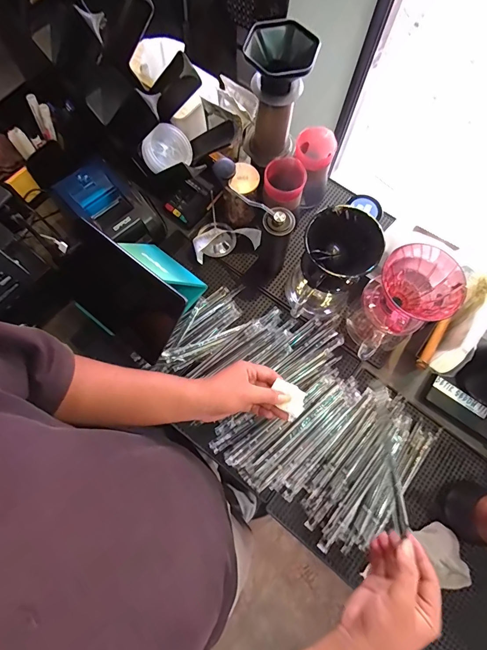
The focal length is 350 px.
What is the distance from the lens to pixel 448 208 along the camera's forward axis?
1.809 metres

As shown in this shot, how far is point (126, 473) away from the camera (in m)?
0.315

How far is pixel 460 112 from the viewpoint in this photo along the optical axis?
2055 millimetres

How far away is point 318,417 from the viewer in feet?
1.900

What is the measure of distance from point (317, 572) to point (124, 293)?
3.978ft

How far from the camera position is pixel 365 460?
0.565 metres

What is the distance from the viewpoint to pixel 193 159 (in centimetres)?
68.0

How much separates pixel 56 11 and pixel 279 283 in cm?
57.4

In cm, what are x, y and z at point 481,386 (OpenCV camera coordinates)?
(39.4, 10.1, 57.1)

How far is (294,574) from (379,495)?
0.915 m

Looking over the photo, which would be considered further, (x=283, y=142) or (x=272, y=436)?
(x=283, y=142)

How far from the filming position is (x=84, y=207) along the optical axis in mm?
604

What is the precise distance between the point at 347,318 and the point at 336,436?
212 millimetres

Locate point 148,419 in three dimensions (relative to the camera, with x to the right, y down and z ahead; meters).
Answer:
(-0.119, 0.118, 0.434)

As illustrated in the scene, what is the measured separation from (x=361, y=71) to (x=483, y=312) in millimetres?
1175

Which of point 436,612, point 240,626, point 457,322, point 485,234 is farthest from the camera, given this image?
point 485,234

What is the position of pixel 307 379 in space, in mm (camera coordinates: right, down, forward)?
(110, 94, 597)

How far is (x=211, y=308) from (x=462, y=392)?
1.516 feet

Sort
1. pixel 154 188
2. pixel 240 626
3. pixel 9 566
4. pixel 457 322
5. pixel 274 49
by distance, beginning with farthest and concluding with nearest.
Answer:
pixel 240 626 → pixel 154 188 → pixel 457 322 → pixel 274 49 → pixel 9 566

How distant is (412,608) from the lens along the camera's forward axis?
0.352 m

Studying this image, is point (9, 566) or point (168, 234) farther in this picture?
point (168, 234)

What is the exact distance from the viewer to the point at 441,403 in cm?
59.2

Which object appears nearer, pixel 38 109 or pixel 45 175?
pixel 38 109
